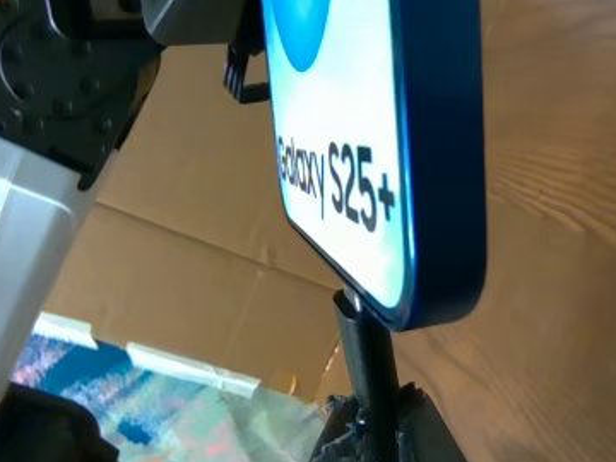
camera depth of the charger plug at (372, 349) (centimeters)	8
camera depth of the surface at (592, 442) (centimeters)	40
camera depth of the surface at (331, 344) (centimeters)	102
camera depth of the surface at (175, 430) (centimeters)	102
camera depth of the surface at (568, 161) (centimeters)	56
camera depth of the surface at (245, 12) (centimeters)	12
